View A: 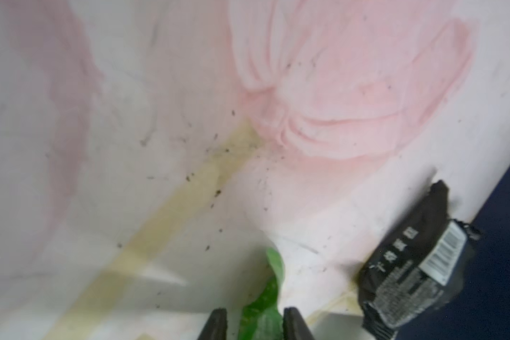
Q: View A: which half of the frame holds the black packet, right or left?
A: right
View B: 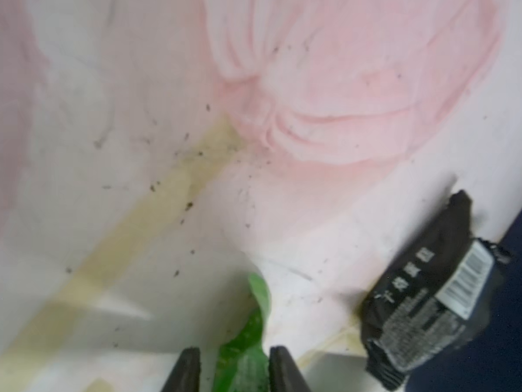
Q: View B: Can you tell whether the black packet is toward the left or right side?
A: right
